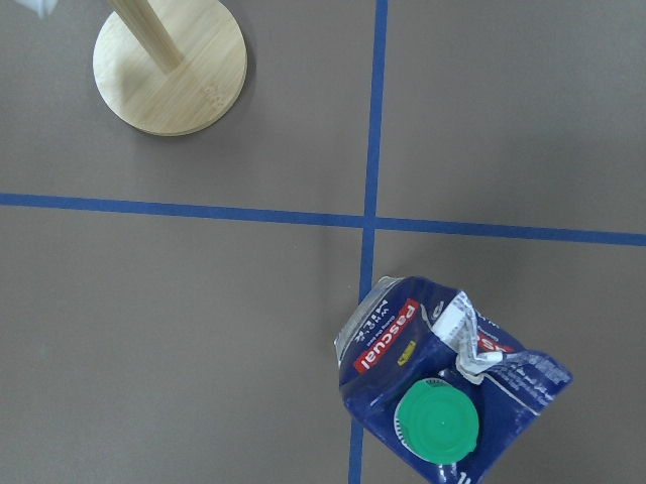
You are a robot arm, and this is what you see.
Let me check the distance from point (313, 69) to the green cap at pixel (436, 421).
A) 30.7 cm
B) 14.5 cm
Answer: A)
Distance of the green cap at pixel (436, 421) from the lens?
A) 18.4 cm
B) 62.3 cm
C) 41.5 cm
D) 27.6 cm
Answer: A)
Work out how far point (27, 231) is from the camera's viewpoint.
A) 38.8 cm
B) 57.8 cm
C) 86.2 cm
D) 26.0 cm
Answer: A)
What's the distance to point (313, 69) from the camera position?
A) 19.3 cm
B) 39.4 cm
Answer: B)
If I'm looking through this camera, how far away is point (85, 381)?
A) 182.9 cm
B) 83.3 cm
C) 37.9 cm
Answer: C)
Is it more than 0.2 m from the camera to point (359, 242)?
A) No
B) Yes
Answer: B)
